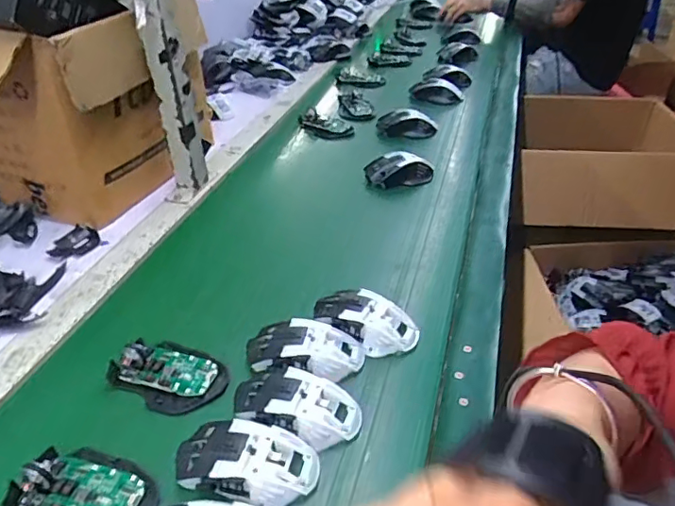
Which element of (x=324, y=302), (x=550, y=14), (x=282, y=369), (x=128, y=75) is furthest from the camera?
(x=550, y=14)

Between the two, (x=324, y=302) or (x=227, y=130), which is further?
(x=227, y=130)

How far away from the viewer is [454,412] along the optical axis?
492 mm

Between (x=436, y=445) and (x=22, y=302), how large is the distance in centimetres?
49.5

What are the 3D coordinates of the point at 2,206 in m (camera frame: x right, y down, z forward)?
(-0.485, -0.068, 0.793)

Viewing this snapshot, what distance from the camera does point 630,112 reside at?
1.501 m

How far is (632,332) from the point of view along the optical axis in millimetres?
368

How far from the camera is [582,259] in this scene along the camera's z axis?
1.283m

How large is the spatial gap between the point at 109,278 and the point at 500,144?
0.673 metres

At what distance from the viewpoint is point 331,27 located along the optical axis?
151.1 centimetres

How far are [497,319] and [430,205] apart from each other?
260 millimetres

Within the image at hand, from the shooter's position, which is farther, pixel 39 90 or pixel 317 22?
pixel 317 22

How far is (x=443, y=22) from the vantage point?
1.629 metres

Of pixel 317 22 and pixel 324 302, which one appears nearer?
pixel 324 302

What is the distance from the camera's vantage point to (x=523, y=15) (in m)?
1.544

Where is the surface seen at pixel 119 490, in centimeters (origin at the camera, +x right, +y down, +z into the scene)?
(-17.2, 18.8, 43.0)

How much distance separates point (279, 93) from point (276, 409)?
0.852 meters

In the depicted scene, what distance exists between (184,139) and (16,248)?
26.4 centimetres

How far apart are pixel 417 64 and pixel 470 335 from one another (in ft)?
3.087

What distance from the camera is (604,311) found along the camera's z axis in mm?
1110

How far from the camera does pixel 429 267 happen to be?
672mm

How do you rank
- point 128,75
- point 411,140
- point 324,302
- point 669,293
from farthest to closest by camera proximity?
point 669,293
point 411,140
point 128,75
point 324,302

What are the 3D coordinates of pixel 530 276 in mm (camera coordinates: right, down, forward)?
(456, 55, 1240)
